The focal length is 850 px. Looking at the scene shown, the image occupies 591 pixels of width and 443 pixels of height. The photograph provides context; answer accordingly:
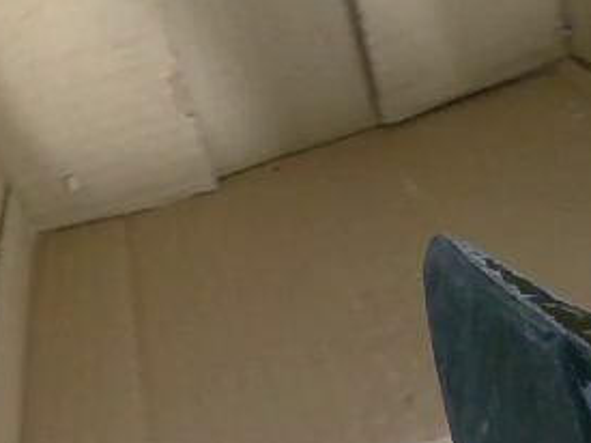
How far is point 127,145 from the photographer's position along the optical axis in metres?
0.371

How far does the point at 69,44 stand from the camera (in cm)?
34.1

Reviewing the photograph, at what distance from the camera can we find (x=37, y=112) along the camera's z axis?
0.353 meters

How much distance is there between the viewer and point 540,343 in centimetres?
10.5

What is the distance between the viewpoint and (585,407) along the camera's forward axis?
94 mm

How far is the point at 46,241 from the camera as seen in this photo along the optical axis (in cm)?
38.9

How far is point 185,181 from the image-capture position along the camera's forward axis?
1.271 feet

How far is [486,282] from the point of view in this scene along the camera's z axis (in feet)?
0.404
